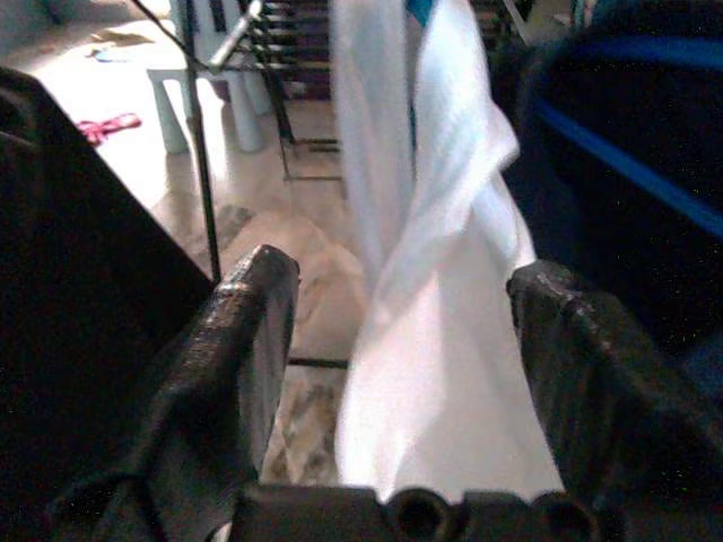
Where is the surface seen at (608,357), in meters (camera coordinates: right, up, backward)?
(0.035, -0.013, -0.065)

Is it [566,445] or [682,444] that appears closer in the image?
[682,444]

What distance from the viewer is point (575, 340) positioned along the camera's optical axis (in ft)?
0.237

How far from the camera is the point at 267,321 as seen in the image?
0.239ft

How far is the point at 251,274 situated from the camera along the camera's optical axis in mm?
81

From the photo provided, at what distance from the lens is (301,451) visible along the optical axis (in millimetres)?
800

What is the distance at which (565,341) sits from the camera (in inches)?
2.97

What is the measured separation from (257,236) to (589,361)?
3.323 feet

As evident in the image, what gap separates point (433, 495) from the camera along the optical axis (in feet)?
0.184

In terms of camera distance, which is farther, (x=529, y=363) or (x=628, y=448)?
(x=529, y=363)

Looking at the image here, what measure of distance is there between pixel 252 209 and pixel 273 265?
1.046m

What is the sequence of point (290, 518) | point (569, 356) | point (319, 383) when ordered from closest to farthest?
point (290, 518), point (569, 356), point (319, 383)

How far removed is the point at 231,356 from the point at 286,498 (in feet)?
0.064

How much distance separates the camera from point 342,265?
100.0 centimetres

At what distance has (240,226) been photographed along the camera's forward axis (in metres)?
1.059

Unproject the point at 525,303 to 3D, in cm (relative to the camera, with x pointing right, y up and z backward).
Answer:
(3.3, -0.7, -9.2)

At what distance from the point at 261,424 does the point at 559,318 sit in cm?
5.2
